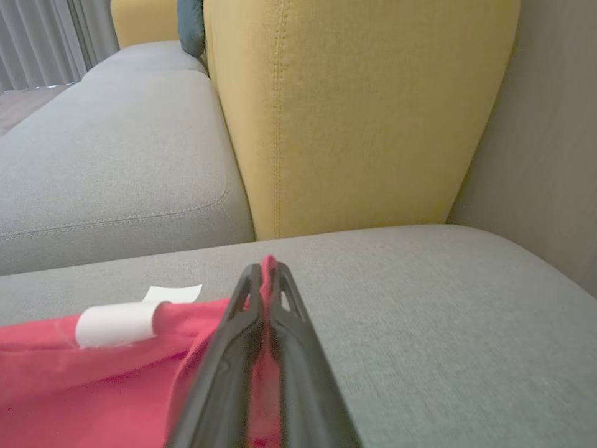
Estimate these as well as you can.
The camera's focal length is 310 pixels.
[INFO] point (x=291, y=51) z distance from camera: 32 centimeters
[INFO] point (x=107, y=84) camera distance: 97 centimeters
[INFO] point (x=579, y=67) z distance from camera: 35 centimeters
